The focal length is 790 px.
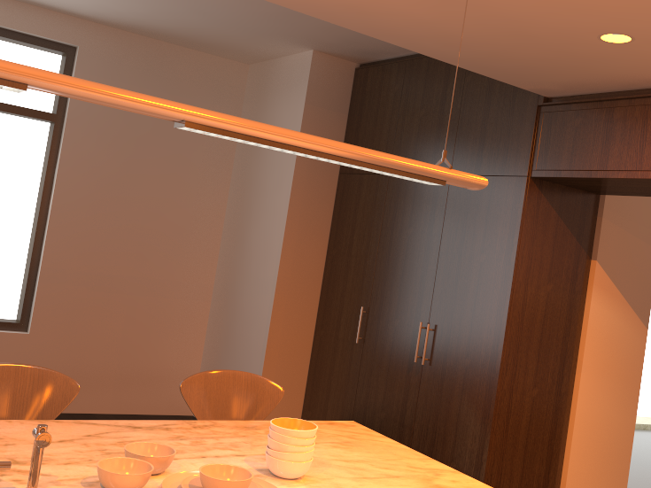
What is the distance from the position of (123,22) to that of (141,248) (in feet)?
5.78

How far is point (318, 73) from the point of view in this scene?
5.83m

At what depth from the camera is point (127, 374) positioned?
6372 millimetres

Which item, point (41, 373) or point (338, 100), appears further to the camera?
point (338, 100)

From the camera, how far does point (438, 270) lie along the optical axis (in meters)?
4.90

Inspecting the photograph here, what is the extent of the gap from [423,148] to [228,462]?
3.25 metres

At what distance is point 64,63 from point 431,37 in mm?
3550

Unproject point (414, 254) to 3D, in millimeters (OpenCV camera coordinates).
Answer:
(579, 68, 5123)

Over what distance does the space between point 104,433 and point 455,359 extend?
2659mm

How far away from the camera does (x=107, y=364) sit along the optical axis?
628cm

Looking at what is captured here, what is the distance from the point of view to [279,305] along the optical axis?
582 cm

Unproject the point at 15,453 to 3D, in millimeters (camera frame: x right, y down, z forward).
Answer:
(-820, 554, 2133)

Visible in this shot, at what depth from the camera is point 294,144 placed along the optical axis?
7.05 ft

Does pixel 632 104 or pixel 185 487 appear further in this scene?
pixel 632 104

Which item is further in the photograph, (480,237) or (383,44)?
(383,44)

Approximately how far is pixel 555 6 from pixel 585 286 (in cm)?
228

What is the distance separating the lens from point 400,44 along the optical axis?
374cm

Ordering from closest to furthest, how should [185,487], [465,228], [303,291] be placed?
1. [185,487]
2. [465,228]
3. [303,291]

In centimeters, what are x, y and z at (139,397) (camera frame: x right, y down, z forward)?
(-150, 123, 643)

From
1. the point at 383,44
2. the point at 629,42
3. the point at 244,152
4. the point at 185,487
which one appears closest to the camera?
the point at 185,487

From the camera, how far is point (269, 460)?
2250 mm

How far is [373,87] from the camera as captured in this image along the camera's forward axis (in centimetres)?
576

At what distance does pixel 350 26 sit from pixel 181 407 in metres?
4.07
